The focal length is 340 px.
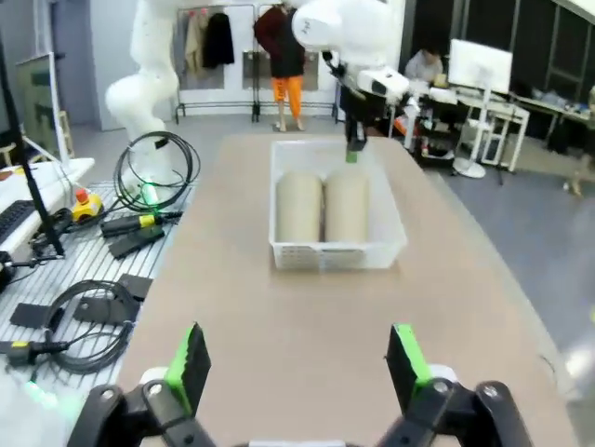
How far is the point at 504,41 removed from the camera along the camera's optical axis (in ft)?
11.804

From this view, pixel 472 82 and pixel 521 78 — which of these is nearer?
pixel 472 82

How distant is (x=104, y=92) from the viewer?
3.749 meters

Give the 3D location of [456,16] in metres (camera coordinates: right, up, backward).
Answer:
(2.096, 2.914, -3.487)

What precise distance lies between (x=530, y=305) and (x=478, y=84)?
6.885 feet

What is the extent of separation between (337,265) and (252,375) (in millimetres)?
235

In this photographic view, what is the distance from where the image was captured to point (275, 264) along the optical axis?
1.841 ft

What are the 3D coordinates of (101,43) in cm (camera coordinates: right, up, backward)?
(-256.2, 247.9, -333.5)

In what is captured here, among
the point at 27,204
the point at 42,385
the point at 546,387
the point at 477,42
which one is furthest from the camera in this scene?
the point at 477,42

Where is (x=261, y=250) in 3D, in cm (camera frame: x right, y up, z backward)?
(-6.6, -2.7, -59.1)

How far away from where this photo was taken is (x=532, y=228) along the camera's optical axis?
89.90 inches

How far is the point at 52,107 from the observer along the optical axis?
0.734m

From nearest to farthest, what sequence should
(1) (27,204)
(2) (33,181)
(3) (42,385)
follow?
(3) (42,385)
(2) (33,181)
(1) (27,204)

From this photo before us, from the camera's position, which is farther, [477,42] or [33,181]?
[477,42]

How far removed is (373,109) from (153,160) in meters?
0.641

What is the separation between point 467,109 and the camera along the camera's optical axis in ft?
8.925

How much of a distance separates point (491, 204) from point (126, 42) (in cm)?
447.9

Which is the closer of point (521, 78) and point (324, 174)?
point (324, 174)

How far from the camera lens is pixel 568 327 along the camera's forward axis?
1.475 m

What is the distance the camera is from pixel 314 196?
1.846 feet

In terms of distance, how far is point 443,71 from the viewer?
10.690ft

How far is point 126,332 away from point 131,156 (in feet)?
1.668

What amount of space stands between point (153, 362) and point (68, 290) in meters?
0.408
